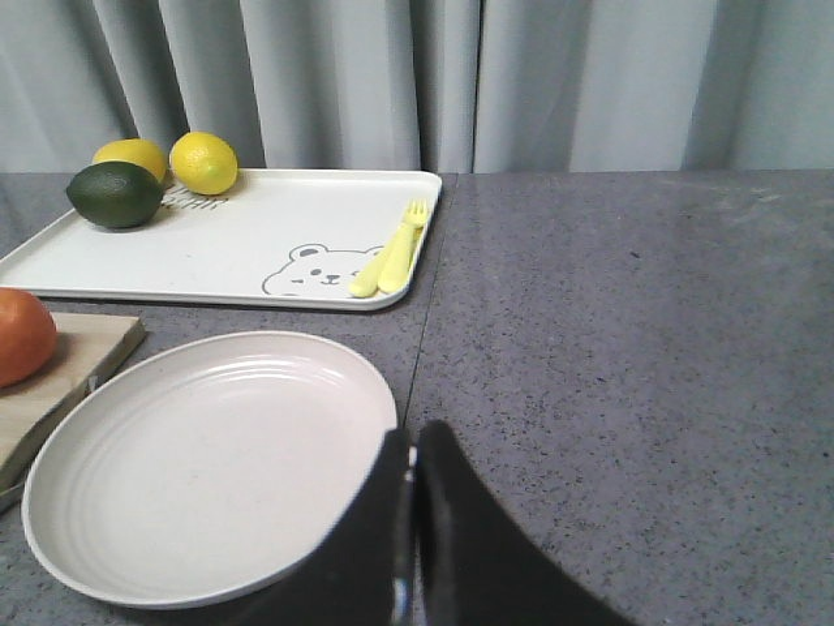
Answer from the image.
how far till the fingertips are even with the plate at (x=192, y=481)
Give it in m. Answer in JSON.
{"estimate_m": 0.207}
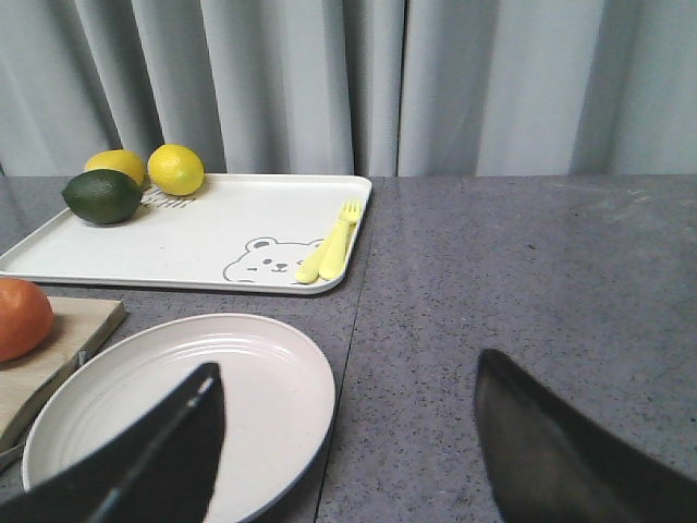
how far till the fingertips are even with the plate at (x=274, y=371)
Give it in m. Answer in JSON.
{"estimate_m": 0.256}
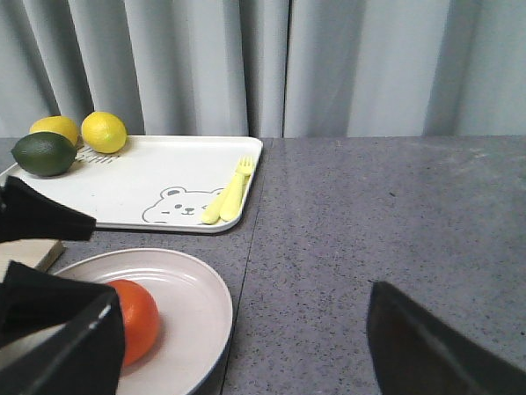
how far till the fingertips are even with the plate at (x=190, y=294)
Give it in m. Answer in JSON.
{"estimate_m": 0.254}
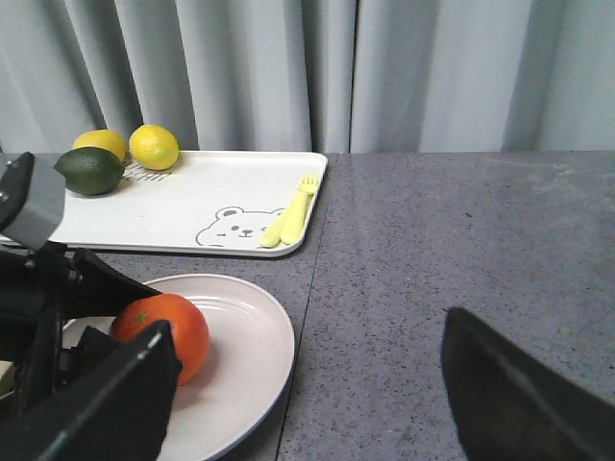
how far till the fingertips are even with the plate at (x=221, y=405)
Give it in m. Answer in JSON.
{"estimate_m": 0.175}
